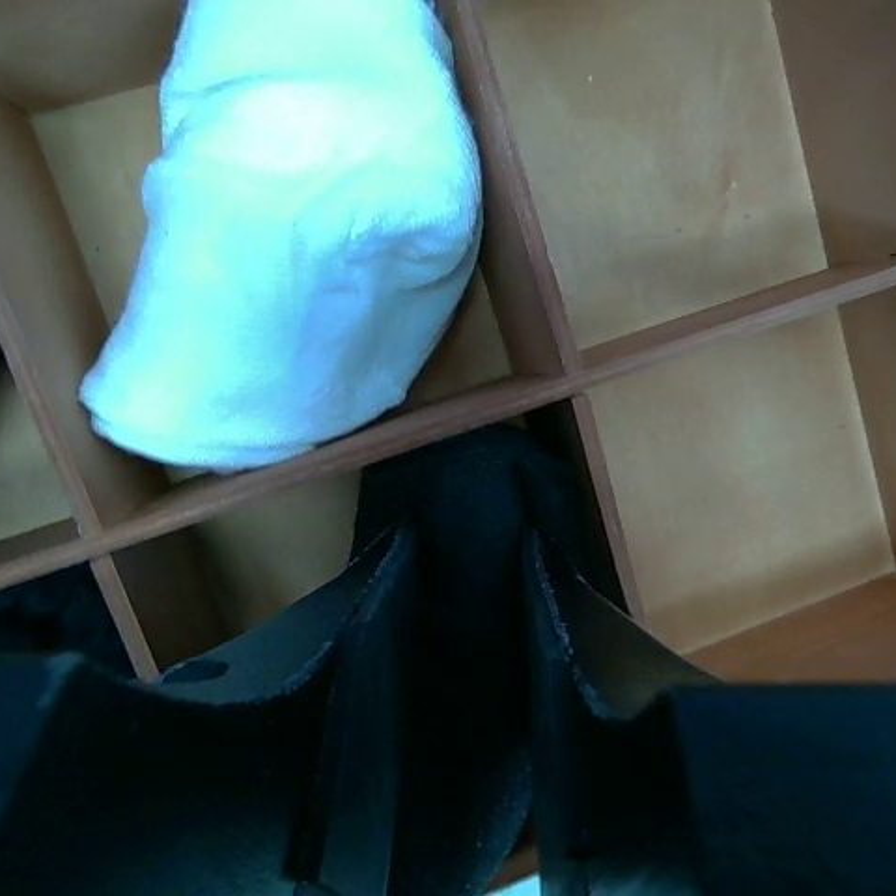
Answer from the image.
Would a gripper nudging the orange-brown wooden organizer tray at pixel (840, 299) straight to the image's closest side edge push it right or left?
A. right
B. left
A. right
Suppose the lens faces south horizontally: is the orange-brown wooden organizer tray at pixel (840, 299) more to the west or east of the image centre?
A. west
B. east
A. west
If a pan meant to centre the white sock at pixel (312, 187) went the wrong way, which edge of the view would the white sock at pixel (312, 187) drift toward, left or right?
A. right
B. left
B. left
